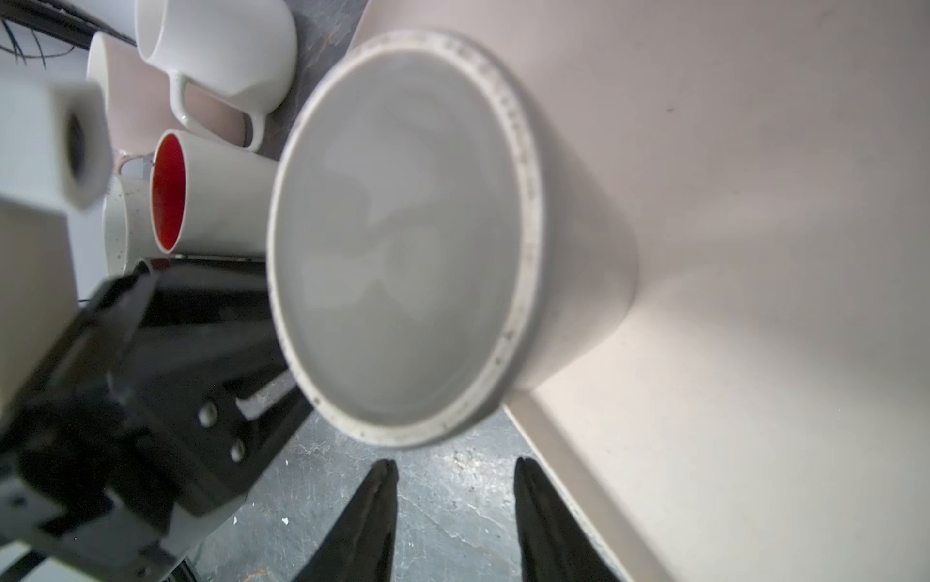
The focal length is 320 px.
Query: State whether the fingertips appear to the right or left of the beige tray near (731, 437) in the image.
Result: Left
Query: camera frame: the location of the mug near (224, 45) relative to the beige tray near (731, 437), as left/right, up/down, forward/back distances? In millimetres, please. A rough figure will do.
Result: Left by 272mm, up by 219mm, forward by 118mm
